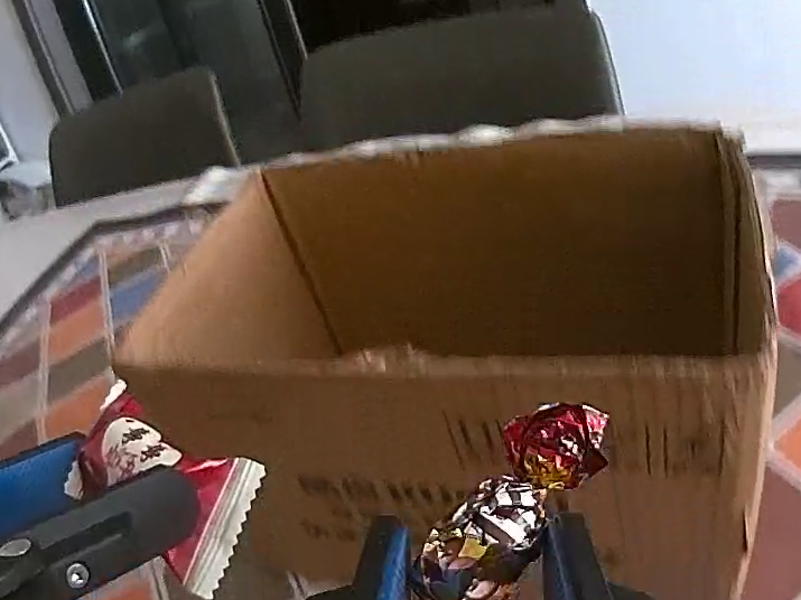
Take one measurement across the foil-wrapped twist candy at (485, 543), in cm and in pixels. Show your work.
Physical span ≈ 1.6 cm
Edge pixels: (447, 517), (524, 570)
Span in the image = √((524 - 447)² + (570 - 517)²) = 93 px
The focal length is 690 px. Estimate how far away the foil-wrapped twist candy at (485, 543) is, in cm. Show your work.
Depth = focal length × physical span / span in the image = 690 × 1.6 / 93 = 11.9 cm
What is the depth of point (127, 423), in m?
0.156
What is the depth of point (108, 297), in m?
0.623
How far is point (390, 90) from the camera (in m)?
0.744
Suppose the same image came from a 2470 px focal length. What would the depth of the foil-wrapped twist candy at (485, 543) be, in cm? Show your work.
Depth = focal length × physical span / span in the image = 2470 × 1.6 / 93 = 42.5 cm
